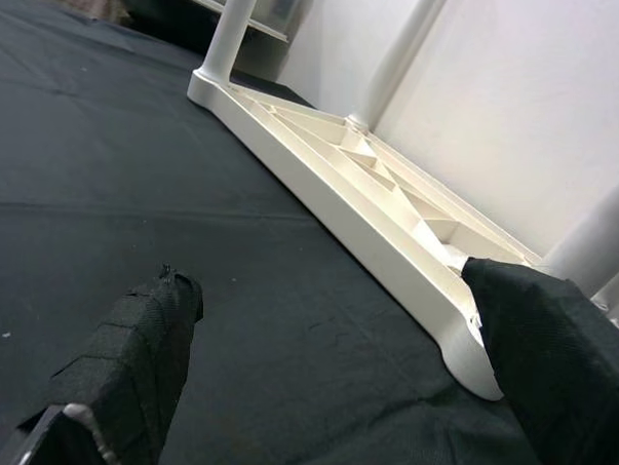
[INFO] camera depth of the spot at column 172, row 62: 0.70 meters
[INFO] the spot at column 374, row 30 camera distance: 0.88 meters
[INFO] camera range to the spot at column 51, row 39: 0.53 meters
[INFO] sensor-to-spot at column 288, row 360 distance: 0.26 meters
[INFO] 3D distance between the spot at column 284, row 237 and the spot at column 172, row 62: 0.47 meters
